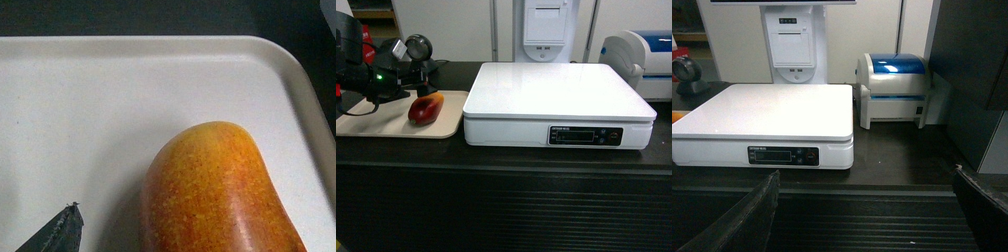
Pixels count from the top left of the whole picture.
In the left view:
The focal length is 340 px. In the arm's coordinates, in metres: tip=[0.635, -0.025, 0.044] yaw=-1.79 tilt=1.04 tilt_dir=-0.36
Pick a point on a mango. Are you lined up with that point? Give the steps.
Mango: at (227, 228)
Where the gripper would land, going straight down: (215, 221)
Offset right in the image ~ 0.003 m
Offset up in the image ~ -0.002 m
Image right, in the arm's axes = (cos(yaw), sin(yaw)) = (cos(-1.79), sin(-1.79)) = (-0.217, -0.976)
Image up, in the arm's axes = (-sin(yaw), cos(yaw)) = (0.976, -0.217)
Move = offset right * image right + offset up * image up = 0.003 * (-0.217, -0.976) + (-0.002) * (0.976, -0.217) = (-0.003, -0.002) m
New position = tip + move = (0.635, -0.025) + (-0.003, -0.002) = (0.632, -0.027) m
Length of the move = sqrt((-0.003)**2 + (-0.002)**2) = 0.004 m
Lined up (within 0.02 m)? 0.004 < 0.02, so yes
